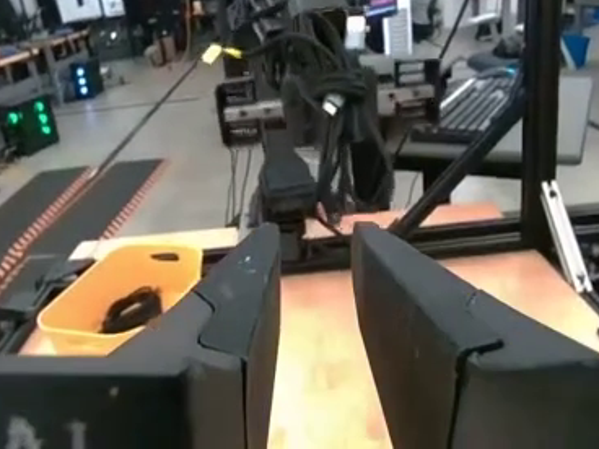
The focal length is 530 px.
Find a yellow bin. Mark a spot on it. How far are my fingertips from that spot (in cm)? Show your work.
Where the fingertips would meet: pixel (314, 253), depth ≈ 11.0 cm
Yellow bin: pixel (158, 267), depth ≈ 74.5 cm
Forward = object depth - fingertip depth = 74.5 - 11.0 = 63.5 cm
Right of the fingertips ≈ -16.2 cm
Down from the fingertips ≈ 13.2 cm
Total distance = sqrt(forward^2 + right^2 + down^2) = sqrt(63.5^2 + (-16.2)^2 + 13.2^2) = 66.9 cm
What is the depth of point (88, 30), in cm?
567.3
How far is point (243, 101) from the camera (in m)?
0.445
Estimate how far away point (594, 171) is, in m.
2.876
